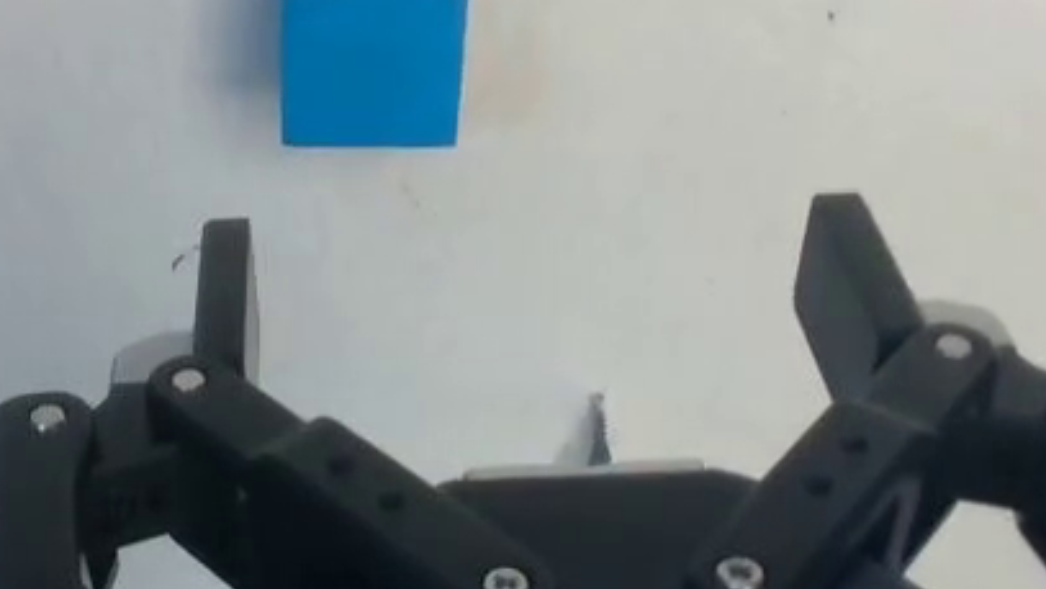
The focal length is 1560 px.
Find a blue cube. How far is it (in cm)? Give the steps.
Position in the image: (373, 32)
Endpoints: (278, 30), (466, 30)
Span in the image = 466 − 278 = 188 px
Actual span ≈ 5.1 cm
Distance = focal length × actual span ÷ span in the image = 1560 × 5.1 ÷ 188 = 42.3 cm
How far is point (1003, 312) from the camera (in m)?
0.54
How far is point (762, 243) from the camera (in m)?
0.53
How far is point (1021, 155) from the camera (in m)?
0.51
